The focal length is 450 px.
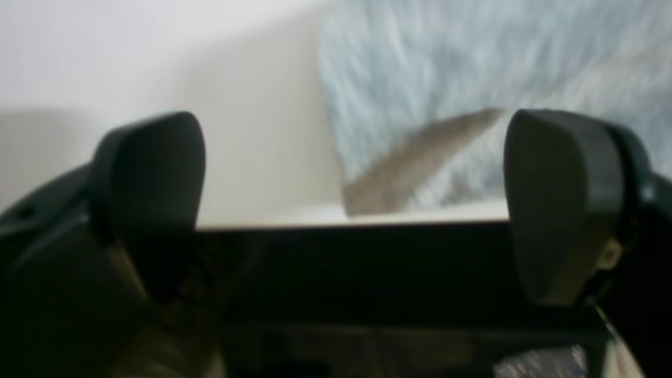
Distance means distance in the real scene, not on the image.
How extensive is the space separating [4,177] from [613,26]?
10.49 inches

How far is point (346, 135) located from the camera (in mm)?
184

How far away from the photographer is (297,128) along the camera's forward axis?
0.188m

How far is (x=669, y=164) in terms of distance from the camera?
0.153 meters

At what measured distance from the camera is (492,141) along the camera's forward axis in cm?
16.6

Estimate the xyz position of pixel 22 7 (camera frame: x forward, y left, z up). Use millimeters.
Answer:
(195, 132, 77)

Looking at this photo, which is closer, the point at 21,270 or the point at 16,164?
the point at 21,270

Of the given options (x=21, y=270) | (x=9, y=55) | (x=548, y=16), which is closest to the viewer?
(x=21, y=270)

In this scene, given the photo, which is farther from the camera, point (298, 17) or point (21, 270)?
point (298, 17)

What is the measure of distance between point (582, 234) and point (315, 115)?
5.11 inches

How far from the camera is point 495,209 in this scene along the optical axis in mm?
175

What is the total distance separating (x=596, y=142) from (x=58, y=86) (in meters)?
0.216

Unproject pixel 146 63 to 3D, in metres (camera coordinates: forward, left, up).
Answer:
(0.195, 0.080, 0.054)

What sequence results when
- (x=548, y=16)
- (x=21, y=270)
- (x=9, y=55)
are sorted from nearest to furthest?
(x=21, y=270), (x=548, y=16), (x=9, y=55)

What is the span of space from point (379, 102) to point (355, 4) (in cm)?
3.8

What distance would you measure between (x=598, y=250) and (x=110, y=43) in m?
0.199

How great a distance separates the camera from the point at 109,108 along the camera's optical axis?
20.5 cm

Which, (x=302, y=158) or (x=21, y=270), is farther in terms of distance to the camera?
(x=302, y=158)

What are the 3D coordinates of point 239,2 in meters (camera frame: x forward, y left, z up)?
(0.176, 0.037, 0.073)

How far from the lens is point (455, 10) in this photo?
0.512 feet

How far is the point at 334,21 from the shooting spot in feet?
0.555

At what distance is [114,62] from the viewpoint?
19.8 centimetres
